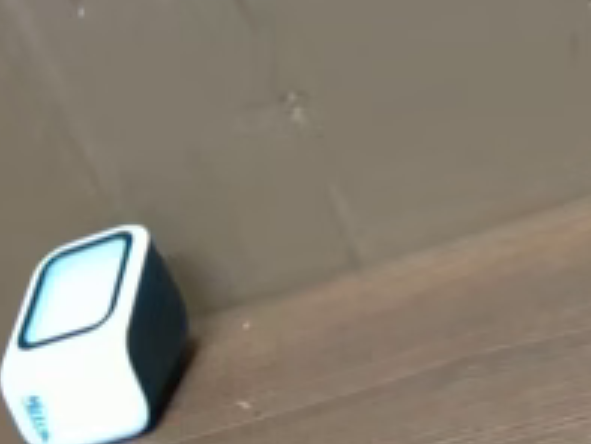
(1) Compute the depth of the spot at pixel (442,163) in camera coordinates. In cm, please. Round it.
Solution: ~62 centimeters
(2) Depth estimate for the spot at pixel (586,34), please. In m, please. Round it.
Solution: ~0.57 meters
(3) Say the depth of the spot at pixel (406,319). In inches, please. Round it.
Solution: ~22 inches
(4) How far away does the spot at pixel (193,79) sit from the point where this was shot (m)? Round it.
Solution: ~0.63 meters
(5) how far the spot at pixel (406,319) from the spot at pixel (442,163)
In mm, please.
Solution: ~115 millimeters
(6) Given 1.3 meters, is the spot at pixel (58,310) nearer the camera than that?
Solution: yep
